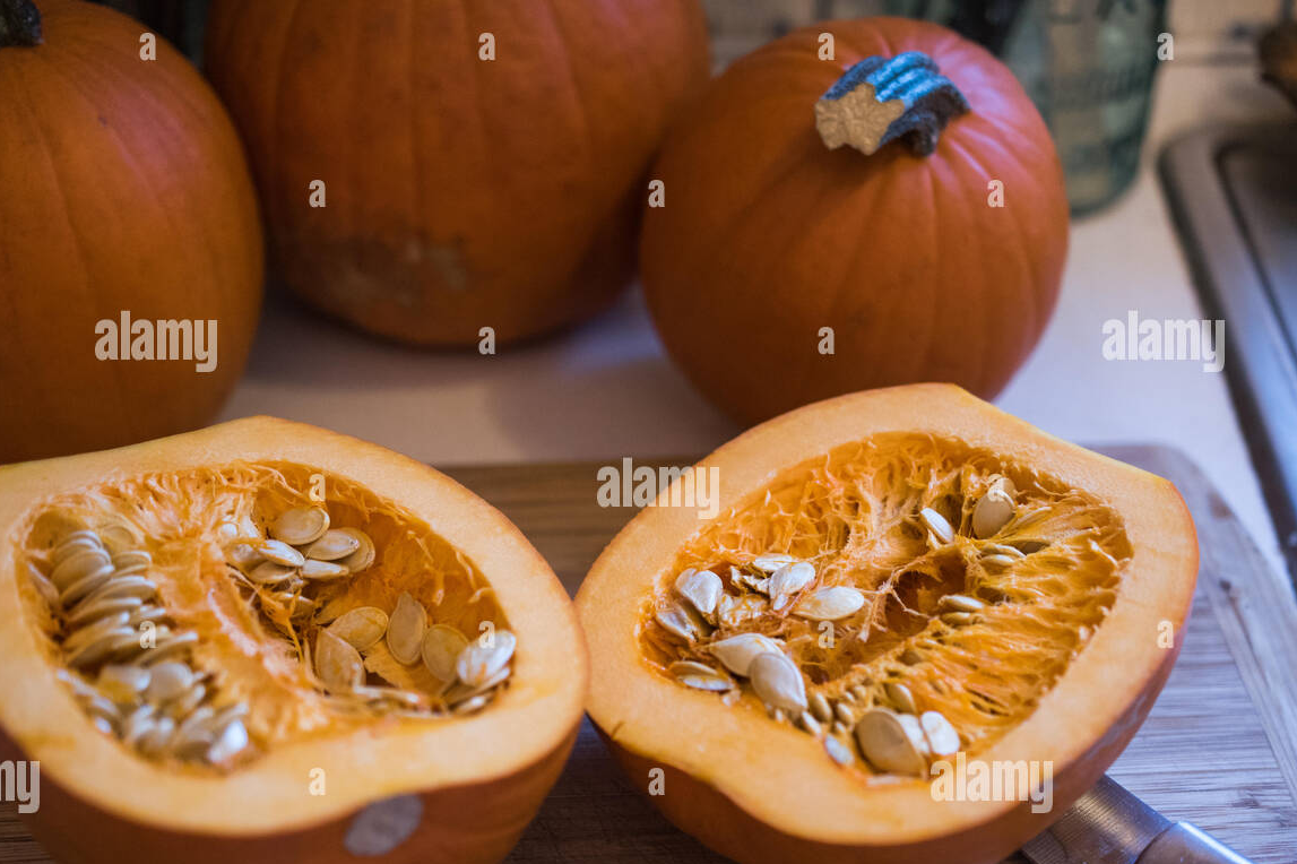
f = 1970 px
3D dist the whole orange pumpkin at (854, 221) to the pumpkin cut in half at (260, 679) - 25.5 cm.
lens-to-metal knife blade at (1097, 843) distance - 57.6 cm.
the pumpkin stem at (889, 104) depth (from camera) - 63.3 cm.
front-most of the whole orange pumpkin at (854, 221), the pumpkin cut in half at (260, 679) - The pumpkin cut in half.
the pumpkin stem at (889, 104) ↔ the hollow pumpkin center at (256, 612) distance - 25.7 cm.
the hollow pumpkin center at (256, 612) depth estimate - 57.3 cm.
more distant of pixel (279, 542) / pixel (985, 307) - Pixel (985, 307).
